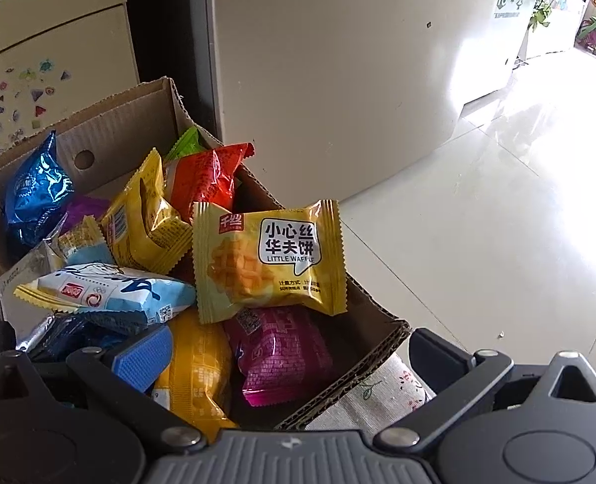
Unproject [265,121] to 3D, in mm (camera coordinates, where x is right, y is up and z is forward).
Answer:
(-41, 155, 456)

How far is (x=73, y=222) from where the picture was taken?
0.228 metres

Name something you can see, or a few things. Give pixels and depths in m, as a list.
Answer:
- yellow waffle pack [272,256]: 0.201 m
- magenta pack [282,356]: 0.190 m
- cardboard box [118,112]: 0.285 m
- red pack [208,172]: 0.228 m
- light blue wafer pack [108,291]: 0.145 m
- white refrigerator [352,52]: 0.447 m

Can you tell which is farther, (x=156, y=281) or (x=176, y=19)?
(x=176, y=19)

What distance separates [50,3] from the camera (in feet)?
0.862

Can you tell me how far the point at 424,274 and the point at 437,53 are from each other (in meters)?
0.403

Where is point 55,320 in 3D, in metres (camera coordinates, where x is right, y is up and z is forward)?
(-0.123, -0.040, 0.157)

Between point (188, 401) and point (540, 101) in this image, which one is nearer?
point (188, 401)

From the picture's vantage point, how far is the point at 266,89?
0.418m

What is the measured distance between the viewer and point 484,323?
611 millimetres

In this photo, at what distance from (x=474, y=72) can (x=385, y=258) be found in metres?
0.459

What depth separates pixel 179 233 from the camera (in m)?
0.205

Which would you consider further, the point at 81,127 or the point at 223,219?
the point at 81,127

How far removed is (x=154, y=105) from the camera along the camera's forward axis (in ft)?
0.999

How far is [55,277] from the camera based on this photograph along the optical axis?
0.147 metres

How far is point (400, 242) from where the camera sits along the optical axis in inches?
27.73

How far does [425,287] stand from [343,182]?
0.245m

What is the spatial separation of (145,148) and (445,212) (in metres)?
0.645
